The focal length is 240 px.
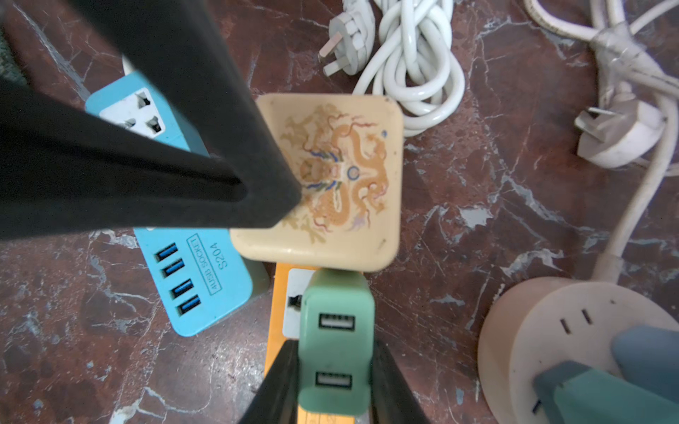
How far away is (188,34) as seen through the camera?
0.031 metres

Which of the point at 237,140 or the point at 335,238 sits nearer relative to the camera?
the point at 237,140

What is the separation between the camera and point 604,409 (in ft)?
0.300

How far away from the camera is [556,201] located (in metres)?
0.165

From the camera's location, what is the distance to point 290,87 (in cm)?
18.5

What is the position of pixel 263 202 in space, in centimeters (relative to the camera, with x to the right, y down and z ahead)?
(-1.7, -0.3, 6.1)

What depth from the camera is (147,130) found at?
14.9cm

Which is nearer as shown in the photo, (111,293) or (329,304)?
(329,304)

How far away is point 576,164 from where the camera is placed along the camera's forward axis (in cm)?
16.9

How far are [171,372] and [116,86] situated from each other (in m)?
0.177

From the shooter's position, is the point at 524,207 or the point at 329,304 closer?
the point at 329,304

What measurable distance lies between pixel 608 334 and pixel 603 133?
4.41 inches

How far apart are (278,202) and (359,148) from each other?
1.25 inches

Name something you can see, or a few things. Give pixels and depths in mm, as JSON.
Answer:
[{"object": "mint-green USB charger plug", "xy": [336, 341], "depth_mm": 80}, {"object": "blue power strip", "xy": [184, 257], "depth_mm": 136}, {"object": "orange socket strip", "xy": [280, 305], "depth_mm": 131}]

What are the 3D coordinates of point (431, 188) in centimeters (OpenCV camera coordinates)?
(7.1, -1.7, 16.9)

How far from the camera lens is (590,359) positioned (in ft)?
0.402

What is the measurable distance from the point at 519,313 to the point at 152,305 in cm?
22.8

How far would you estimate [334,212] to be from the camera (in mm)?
74
